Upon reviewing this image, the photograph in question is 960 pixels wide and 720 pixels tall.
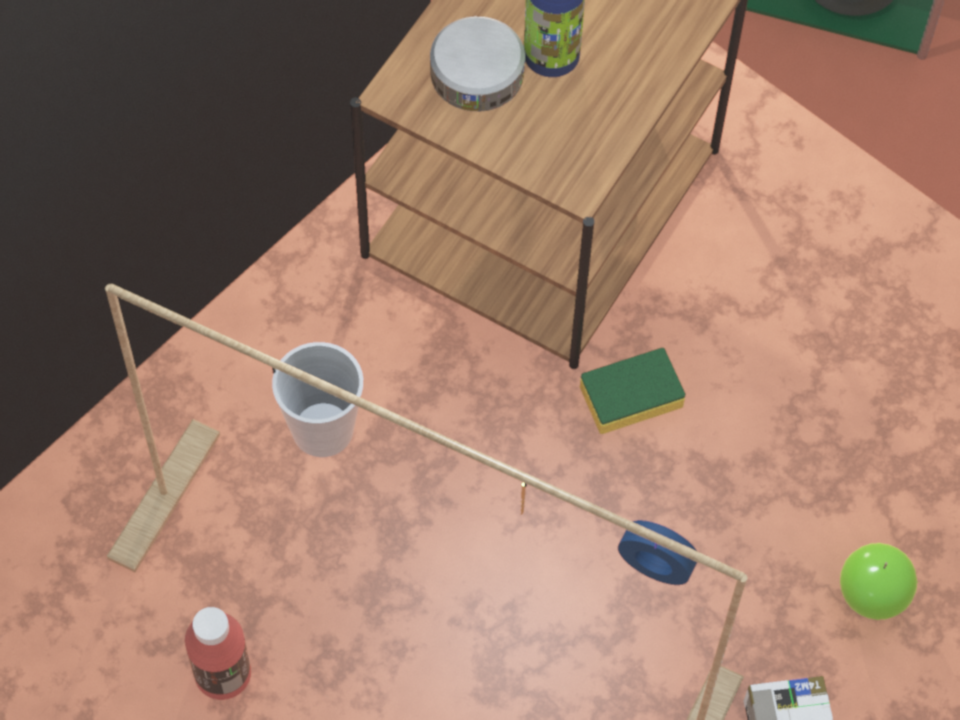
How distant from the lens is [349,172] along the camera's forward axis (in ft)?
9.79

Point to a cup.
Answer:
(318, 400)

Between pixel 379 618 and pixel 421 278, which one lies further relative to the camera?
pixel 421 278

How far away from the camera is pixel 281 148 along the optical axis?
2.79 m

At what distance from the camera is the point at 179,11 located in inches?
94.44

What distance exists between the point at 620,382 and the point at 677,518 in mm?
143

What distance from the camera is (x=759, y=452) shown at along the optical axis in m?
2.20

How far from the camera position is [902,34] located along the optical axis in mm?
3417

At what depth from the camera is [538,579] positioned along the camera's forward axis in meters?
2.14

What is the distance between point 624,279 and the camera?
2.28m

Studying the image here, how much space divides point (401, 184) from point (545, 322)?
20.7cm

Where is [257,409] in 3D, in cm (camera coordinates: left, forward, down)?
(21.5, 221.9, 4.8)

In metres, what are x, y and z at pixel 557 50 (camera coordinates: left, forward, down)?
(-0.069, 2.042, -0.276)

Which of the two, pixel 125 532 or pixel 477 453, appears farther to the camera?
pixel 125 532

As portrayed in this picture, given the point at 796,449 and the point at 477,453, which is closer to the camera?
the point at 477,453

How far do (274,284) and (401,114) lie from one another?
11.85 inches

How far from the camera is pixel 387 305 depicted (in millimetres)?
2275

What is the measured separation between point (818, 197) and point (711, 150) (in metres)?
0.12
